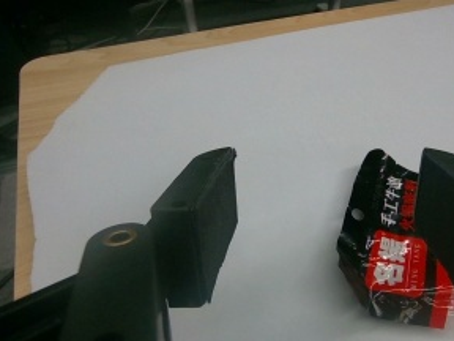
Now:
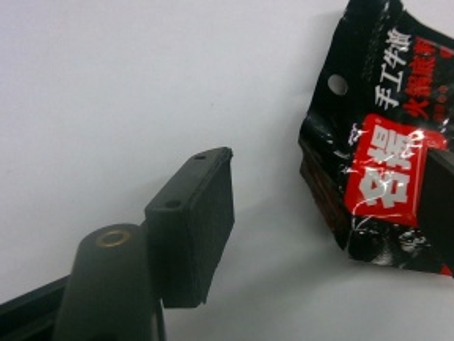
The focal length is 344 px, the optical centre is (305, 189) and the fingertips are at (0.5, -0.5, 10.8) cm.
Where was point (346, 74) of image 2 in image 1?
[362, 207]
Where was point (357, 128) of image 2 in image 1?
[370, 239]
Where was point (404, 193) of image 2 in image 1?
[401, 276]
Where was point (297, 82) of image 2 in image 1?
[333, 212]
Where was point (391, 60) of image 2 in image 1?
[390, 196]
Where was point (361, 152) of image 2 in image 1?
[374, 253]
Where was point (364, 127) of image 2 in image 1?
[375, 238]
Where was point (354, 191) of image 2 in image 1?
[371, 276]
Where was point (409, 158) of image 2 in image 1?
[403, 255]
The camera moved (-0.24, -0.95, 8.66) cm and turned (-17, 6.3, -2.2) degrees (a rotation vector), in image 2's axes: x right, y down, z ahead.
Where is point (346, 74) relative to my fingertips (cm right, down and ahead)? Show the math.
Same point in image 1: (362, 207)
Lens distortion: small
Corrected for the turn = (362, 207) rotated by (17, -6.3, 2.2) degrees = (326, 105)
Parallax in y = 105 - 74 = 31 px
Pixels from centre = 105 - 189 = -84 px
Depth = (focal length × move down - pixels from centre × move ahead) / parallax = (344 × (-0.95) - (-84) × 8.66) / 31 = (-326.8 - (-727.44)) / 31 = 400.64 / 31 = 12.9 cm
Right of the camera = (x - centre x) × depth / focal length = (346 - 305) × 12.9 / 344 = 1.5 cm
Down from the camera = (y - centre y) × depth / focal length = (74 - 189) × 12.9 / 344 = -4.3 cm
From the fingertips = (right, down, depth) - fingertips = (1.5, -4.3, 12.9) - (0.5, -0.5, 10.8) = (1.0, -3.8, 2.1) cm
Between the fingers? no
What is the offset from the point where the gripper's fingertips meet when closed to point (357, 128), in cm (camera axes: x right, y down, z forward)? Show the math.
Same point in image 1: (370, 239)
Lens distortion: small
Corrected for the turn = (370, 239) rotated by (17, -6.3, 2.2) degrees = (331, 138)
Parallax in x = 331 - 357 = -26 px
Pixels from centre = 331 - 305 = 26 px
Depth = (focal length × move right - pixels from centre × move ahead) / parallax = (344 × (-0.24) - 26 × 8.66) / (-26) = (-82.56 - 225.16) / (-26) = -307.72 / (-26) = 11.8 cm
Right of the camera = (x - centre x) × depth / focal length = (357 - 305) × 11.8 / 344 = 1.8 cm
Down from the camera = (y - centre y) × depth / focal length = (128 - 189) × 11.8 / 344 = -2.1 cm
From the fingertips = (right, down, depth) - fingertips = (1.8, -2.1, 11.8) - (0.5, -0.5, 10.8) = (1.3, -1.6, 1.0) cm
Between the fingers? maybe
